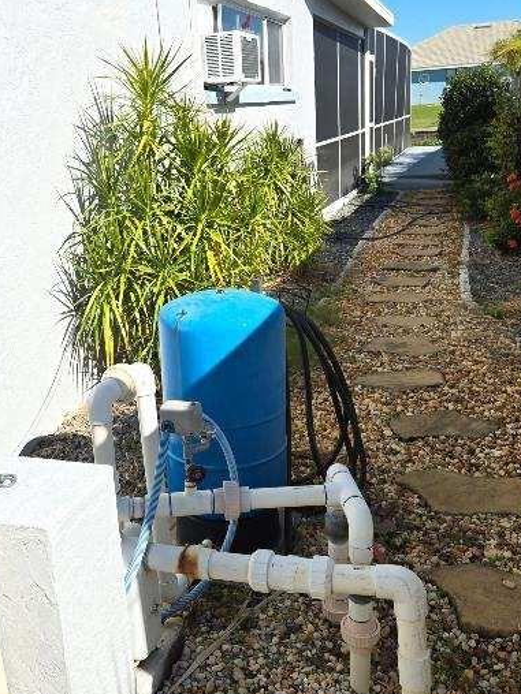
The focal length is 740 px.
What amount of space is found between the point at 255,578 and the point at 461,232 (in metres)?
9.94

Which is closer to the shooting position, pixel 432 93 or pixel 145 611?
pixel 145 611

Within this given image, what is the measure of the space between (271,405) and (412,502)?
42.2 inches

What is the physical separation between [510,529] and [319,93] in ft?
34.8

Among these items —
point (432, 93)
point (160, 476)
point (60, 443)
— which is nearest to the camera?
point (160, 476)

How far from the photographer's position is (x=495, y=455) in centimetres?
438

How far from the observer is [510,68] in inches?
682

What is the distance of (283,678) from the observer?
2.78 metres

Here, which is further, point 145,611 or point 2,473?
point 145,611

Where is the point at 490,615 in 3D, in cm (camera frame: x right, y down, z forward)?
(92, 107, 303)

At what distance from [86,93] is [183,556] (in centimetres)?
399

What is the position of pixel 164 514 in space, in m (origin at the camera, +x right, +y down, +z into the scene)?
(-0.37, 0.65, 2.88)

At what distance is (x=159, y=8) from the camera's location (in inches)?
258

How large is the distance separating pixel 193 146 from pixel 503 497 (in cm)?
351

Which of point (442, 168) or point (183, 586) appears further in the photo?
point (442, 168)

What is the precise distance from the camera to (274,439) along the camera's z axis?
11.2 feet

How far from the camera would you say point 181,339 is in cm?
315

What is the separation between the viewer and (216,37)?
7.92 metres

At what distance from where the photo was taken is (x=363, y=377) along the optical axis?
5.73 metres

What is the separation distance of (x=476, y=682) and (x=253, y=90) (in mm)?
7382

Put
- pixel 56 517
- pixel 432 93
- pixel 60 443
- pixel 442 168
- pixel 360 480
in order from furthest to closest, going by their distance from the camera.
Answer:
1. pixel 432 93
2. pixel 442 168
3. pixel 60 443
4. pixel 360 480
5. pixel 56 517

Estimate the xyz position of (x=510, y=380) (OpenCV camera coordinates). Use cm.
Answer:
(179, 24, 544)

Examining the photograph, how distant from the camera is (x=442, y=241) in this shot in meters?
11.1
